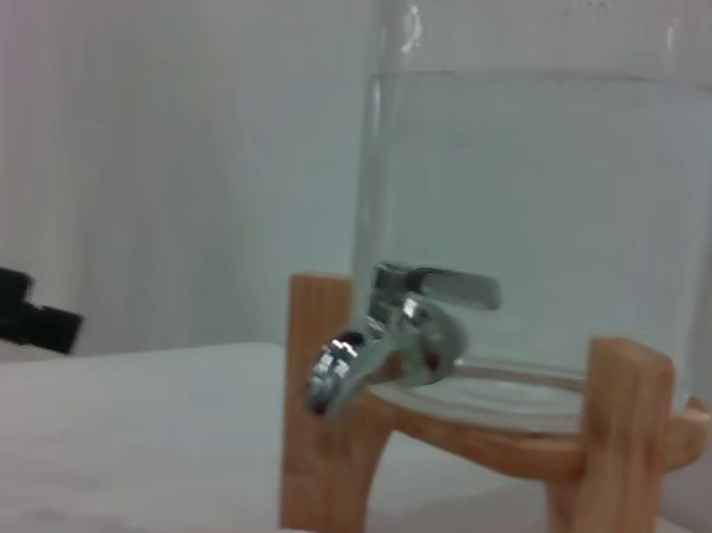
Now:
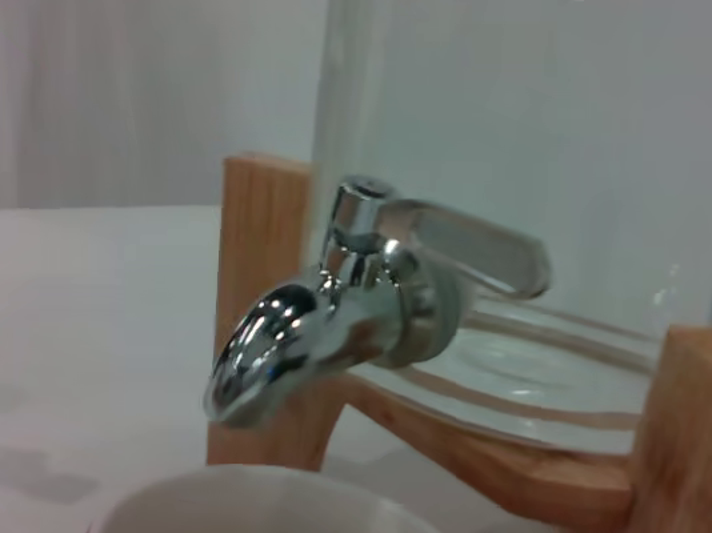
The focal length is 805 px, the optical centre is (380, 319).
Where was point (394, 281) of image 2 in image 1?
[413, 327]
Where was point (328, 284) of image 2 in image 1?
[372, 326]
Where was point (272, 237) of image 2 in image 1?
[326, 322]
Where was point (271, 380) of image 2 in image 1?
[338, 390]
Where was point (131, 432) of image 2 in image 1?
[216, 511]
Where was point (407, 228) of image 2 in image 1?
[416, 293]
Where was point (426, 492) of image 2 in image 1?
out of view
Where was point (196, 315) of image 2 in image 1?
[255, 428]
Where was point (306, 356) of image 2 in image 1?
[358, 373]
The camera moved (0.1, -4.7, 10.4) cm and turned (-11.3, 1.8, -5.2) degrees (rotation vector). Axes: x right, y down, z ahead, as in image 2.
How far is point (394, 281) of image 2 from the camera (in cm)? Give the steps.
In image 1: (413, 327)
Lens distortion: small
Without the rotation = (413, 327) rotated by (11.3, -1.8, 5.2) degrees = (394, 169)
Parallax in y = 169 - 281 = -112 px
Pixels from centre = 169 - 319 = -150 px
Depth = (focal length · move down - pixels from centre · move ahead) / parallax = (805 · (-4.7) - (-150) · 10.4) / (-112) = (-3783.5 - (-1560)) / (-112) = -2223.5 / (-112) = 19.9 cm
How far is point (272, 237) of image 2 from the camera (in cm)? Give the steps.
In image 1: (326, 322)
Lens distortion: small
Without the rotation = (326, 322) rotated by (11.3, -1.8, 5.2) degrees = (306, 155)
Parallax in y = 155 - 237 = -82 px
Pixels from centre = 155 - 319 = -164 px
Depth = (focal length · move down - pixels from centre · move ahead) / parallax = (805 · (-4.7) - (-164) · 10.4) / (-82) = (-3783.5 - (-1705.6)) / (-82) = -2077.9 / (-82) = 25.3 cm
